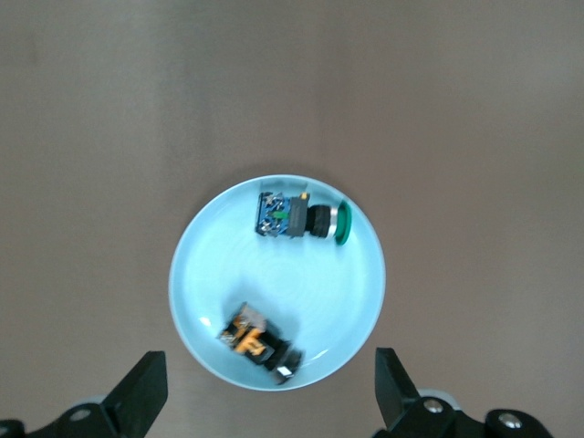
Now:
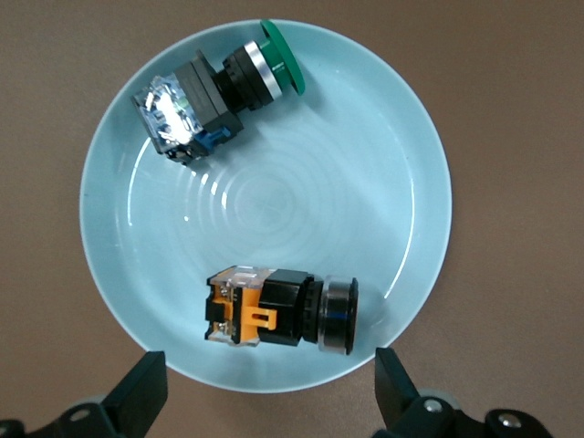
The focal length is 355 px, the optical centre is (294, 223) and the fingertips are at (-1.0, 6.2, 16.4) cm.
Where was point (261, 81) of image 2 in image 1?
[328, 228]
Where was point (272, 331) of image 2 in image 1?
[255, 355]
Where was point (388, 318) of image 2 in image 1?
[302, 374]
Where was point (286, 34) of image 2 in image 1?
[352, 215]
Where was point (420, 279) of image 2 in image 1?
[330, 364]
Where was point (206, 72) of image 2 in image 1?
[306, 206]
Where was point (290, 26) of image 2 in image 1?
[354, 212]
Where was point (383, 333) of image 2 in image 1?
[294, 381]
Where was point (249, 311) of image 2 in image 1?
[249, 339]
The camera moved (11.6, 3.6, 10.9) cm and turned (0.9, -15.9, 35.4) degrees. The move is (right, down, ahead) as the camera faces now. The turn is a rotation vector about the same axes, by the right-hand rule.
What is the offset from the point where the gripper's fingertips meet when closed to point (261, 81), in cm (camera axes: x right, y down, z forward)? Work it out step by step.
Match in image 1: (328, 228)
Lens distortion: small
Corrected for the turn = (328, 228) rotated by (-0.9, 15.9, -35.4) degrees = (424, 181)
Disparity in x = 424 − 261 = 163 px
Pixels from centre = 424 − 294 = 130 px
Depth = (focal length × move right − pixels from centre × move ahead) ÷ disparity = (355 × 11.6 − 130 × 10.9) ÷ 163 = (4118 − 1417) ÷ 163 = 2701 ÷ 163 = 16.6 cm
Right of the camera = (x − centre x) × depth ÷ focal length = (261 − 294) × 16.6 ÷ 355 = -1.5 cm
Down from the camera = (y − centre y) × depth ÷ focal length = (81 − 223) × 16.6 ÷ 355 = -6.6 cm
From the fingertips = (right, down, depth) − fingertips = (-1.5, -6.6, 16.6) − (-1.0, 6.2, 16.4) = (-0.5, -12.8, 0.2) cm
Between the fingers? no
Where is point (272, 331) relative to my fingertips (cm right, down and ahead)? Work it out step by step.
Match in image 1: (255, 355)
Lens distortion: small
Corrected for the turn = (255, 355) rotated by (-0.9, 15.9, -35.4) degrees = (438, 334)
Disparity in x = 438 − 272 = 166 px
Pixels from centre = 438 − 294 = 144 px
Depth = (focal length × move right − pixels from centre × move ahead) ÷ disparity = (355 × 11.6 − 144 × 10.9) ÷ 166 = (4118 − 1569.6) ÷ 166 = 2548.4 ÷ 166 = 15.4 cm
Right of the camera = (x − centre x) × depth ÷ focal length = (272 − 294) × 15.4 ÷ 355 = -1.0 cm
Down from the camera = (y − centre y) × depth ÷ focal length = (331 − 223) × 15.4 ÷ 355 = 4.7 cm
From the fingertips = (right, down, depth) − fingertips = (-1.0, 4.7, 15.4) − (-1.0, 6.2, 16.4) = (0.0, -1.5, -1.0) cm
Between the fingers? maybe
